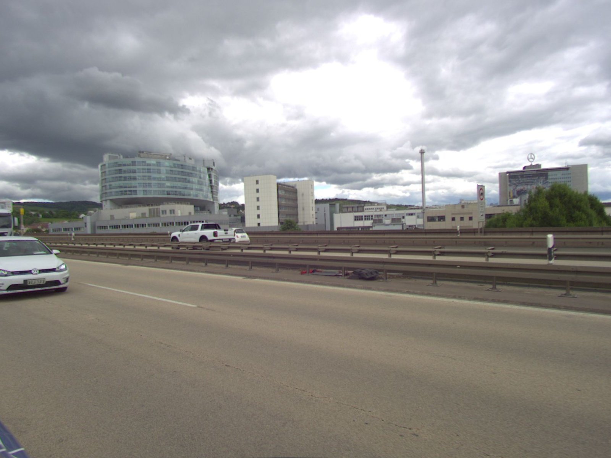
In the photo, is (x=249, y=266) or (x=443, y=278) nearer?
(x=443, y=278)

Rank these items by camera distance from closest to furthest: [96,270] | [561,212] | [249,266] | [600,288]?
[600,288] < [249,266] < [96,270] < [561,212]

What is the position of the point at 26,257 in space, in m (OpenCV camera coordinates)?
(-7.54, 0.75, 9.96)

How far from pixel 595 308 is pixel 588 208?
86.5ft

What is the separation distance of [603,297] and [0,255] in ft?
45.4

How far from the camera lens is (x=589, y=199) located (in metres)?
28.6

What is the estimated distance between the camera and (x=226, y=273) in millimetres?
12994

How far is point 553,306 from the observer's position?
721cm

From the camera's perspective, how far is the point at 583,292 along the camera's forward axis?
25.6ft

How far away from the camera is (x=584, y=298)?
7378 millimetres

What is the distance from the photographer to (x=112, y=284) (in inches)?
426

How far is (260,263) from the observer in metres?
14.1

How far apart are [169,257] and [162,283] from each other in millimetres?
6445

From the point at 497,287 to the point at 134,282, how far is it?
9705 mm

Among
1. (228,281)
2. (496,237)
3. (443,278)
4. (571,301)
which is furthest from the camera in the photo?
(496,237)

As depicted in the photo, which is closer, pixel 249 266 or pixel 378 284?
pixel 378 284

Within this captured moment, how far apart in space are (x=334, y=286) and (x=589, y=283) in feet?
17.6

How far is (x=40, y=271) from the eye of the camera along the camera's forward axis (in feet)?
33.0

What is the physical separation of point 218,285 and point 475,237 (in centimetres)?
1693

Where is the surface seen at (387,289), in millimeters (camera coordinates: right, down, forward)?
(1969, 1420, 9270)

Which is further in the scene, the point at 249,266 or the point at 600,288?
the point at 249,266

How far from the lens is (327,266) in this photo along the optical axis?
12.3 m

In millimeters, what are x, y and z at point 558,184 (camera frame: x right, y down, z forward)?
(18525, -3190, 28907)
